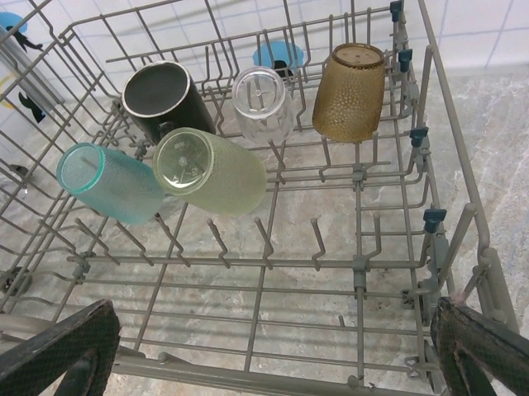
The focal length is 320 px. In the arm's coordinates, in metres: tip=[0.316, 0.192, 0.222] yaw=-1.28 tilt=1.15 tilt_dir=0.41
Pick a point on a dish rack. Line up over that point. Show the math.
Dish rack: at (463, 165)
Going straight down, the gripper lands: below the picture
Gap right in the picture ≈ 0.092 m
Gap up in the picture ≈ 0.092 m
Picture right, in the arm's axes = (cos(yaw), sin(yaw)) = (cos(-1.28), sin(-1.28)) = (0.287, -0.958)
Picture up, in the arm's axes = (-sin(yaw), cos(yaw)) = (0.958, 0.287)
Move = gap right * picture right + gap up * picture up = 0.092 * (0.287, -0.958) + 0.092 * (0.958, 0.287) = (0.115, -0.062) m
New position = tip + move = (0.316, 0.192) + (0.115, -0.062) = (0.431, 0.130) m
Length of the move = sqrt(0.115^2 + (-0.062)^2) = 0.131 m
Lined up before the move (within 0.02 m)? 0.131 >= 0.02, so no
